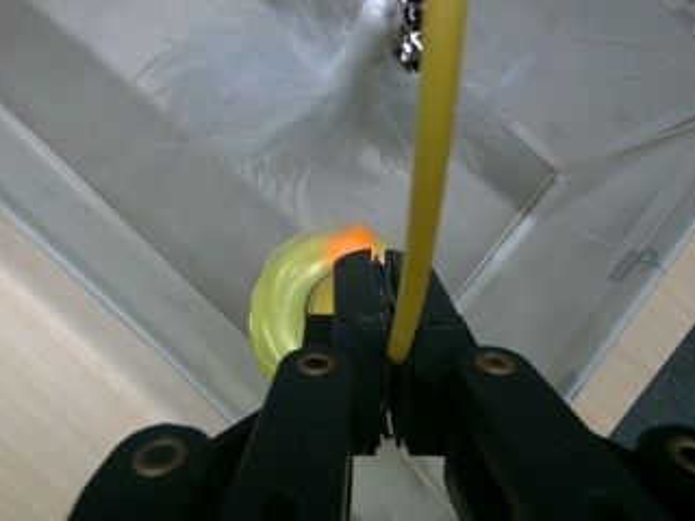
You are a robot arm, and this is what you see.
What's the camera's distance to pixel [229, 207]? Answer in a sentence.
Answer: Pixel [229, 207] lies at roughly 36.6 centimeters from the camera.
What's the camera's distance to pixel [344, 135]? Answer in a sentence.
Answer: Pixel [344, 135] lies at roughly 37.2 centimeters from the camera.
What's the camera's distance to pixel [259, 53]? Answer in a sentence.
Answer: Pixel [259, 53] lies at roughly 37.7 centimeters from the camera.
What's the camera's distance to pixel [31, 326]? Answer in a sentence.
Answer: Pixel [31, 326] lies at roughly 35.4 centimeters from the camera.
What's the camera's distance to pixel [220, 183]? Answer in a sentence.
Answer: Pixel [220, 183] lies at roughly 36.8 centimeters from the camera.
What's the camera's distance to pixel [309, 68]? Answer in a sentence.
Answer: Pixel [309, 68] lies at roughly 37.7 centimeters from the camera.
